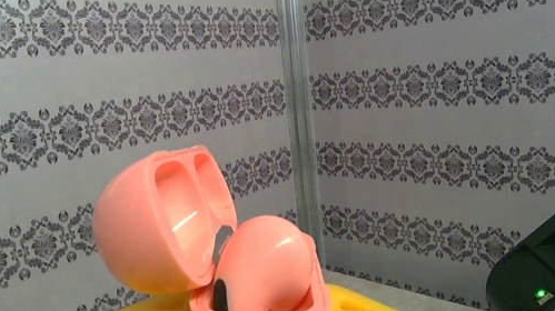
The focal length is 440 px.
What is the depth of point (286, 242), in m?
0.068
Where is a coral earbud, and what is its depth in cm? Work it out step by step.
Position in the image: (265, 269)
Edges: (218, 262), (311, 271)
Size in the image = √((311 - 218)² + (271 - 262)²) = 93 px
Actual size ≈ 1.5 cm
Distance = focal length · actual size / size in the image = 440 · 1.5 / 93 = 7.1 cm
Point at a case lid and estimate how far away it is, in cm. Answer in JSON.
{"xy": [160, 213], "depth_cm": 6.1}
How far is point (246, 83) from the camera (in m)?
0.803
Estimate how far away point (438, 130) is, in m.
0.718
